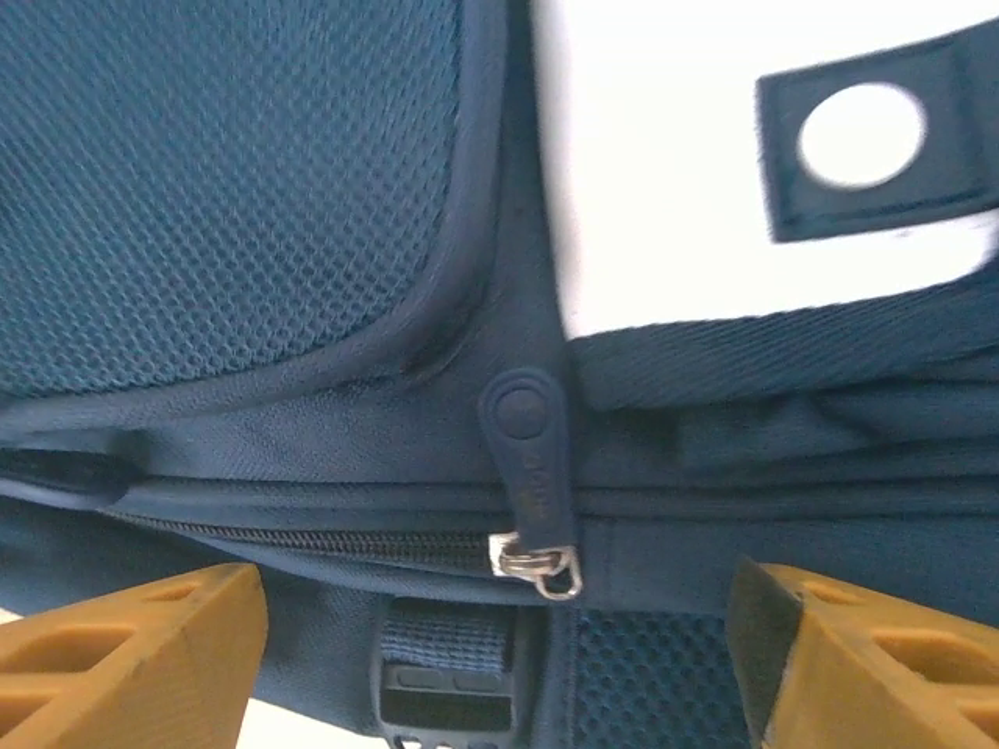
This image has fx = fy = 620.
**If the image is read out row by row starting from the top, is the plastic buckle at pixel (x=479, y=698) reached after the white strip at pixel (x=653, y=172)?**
yes

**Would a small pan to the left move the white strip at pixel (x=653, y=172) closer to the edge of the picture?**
yes

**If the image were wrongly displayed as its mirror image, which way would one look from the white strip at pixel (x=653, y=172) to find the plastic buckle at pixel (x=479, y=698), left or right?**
right

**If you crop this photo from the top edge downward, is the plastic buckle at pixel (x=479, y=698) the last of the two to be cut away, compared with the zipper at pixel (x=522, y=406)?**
yes

